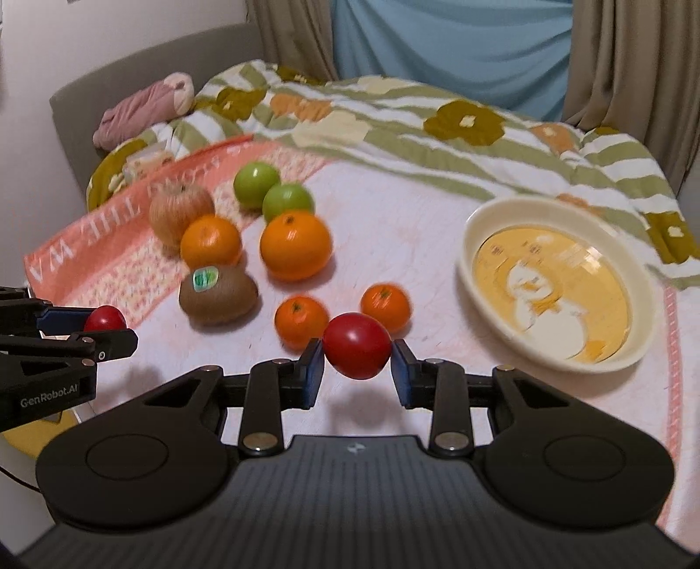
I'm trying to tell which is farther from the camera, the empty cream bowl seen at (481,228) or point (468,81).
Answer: point (468,81)
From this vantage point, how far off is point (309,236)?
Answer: 252 millimeters
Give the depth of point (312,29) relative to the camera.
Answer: 1240 millimeters
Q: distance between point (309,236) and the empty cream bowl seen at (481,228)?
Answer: 156 millimeters
